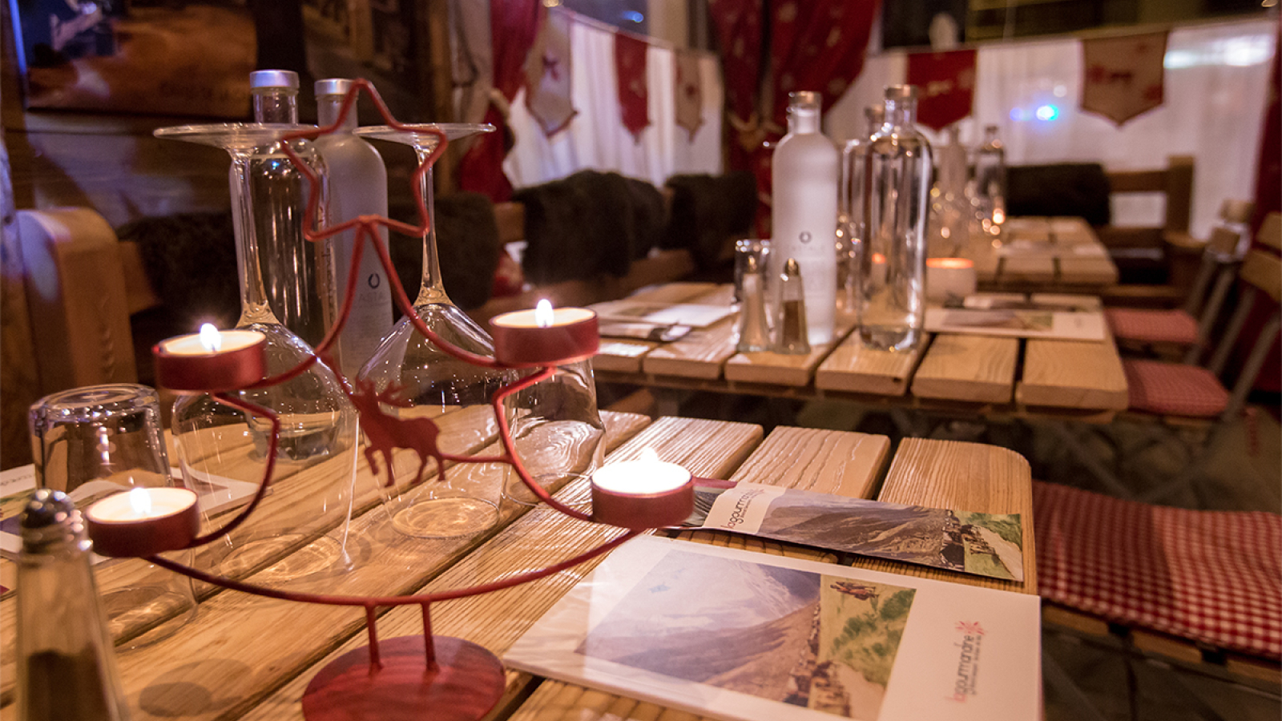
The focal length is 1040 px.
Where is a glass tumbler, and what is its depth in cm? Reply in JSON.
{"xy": [102, 469], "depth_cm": 51.7}
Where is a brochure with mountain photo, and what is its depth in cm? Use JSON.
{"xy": [867, 527], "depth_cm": 59.2}
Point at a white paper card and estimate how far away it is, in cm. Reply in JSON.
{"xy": [1017, 322], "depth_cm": 119.7}
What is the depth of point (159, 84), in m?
1.439
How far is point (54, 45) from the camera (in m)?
1.274
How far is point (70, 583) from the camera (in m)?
0.391
